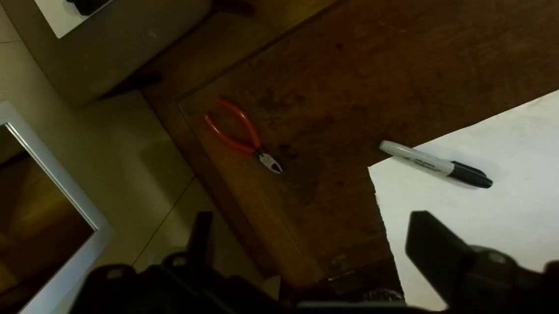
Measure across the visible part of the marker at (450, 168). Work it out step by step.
Physical span ≈ 13.7 cm
Opposite edges: (381, 143), (492, 183)
Span in the image = √((492 − 381)² + (183 − 143)²) = 118 px
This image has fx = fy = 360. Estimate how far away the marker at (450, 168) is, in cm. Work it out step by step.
Distance from the camera = focal length × physical span / span in the image = 360 × 13.7 / 118 = 41.8 cm
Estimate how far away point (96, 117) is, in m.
1.03
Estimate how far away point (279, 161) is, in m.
0.48
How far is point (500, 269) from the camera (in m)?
0.11
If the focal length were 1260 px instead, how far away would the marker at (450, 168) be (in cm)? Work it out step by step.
Distance from the camera = focal length × physical span / span in the image = 1260 × 13.7 / 118 = 146.3 cm
